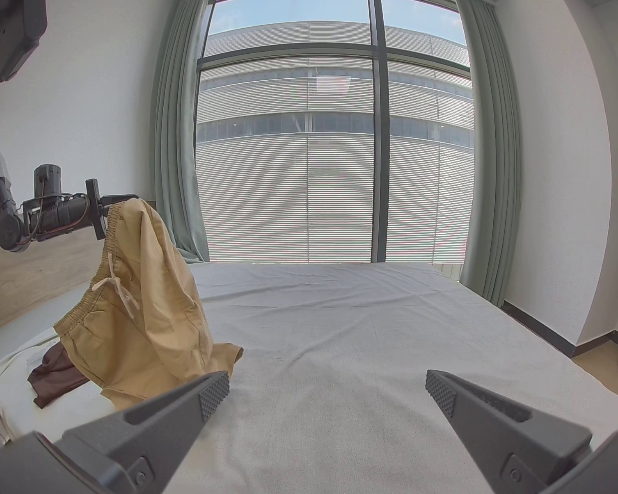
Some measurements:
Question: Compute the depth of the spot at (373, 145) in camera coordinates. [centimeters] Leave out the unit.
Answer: 146.0

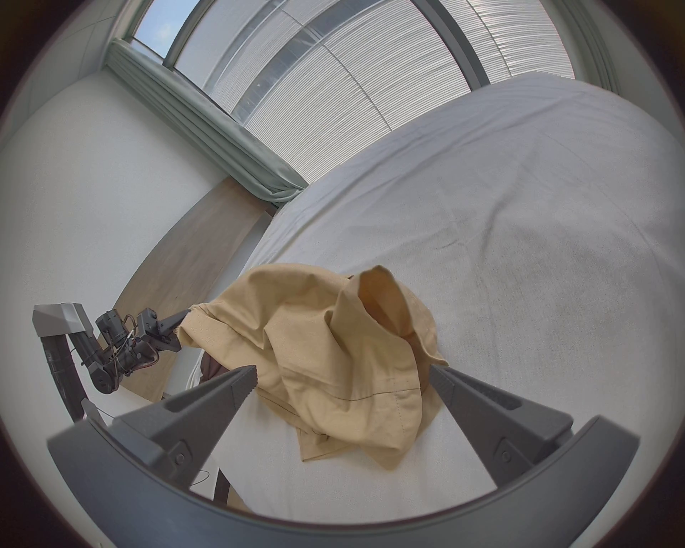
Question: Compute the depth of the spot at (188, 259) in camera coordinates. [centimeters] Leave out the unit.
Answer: 83.4

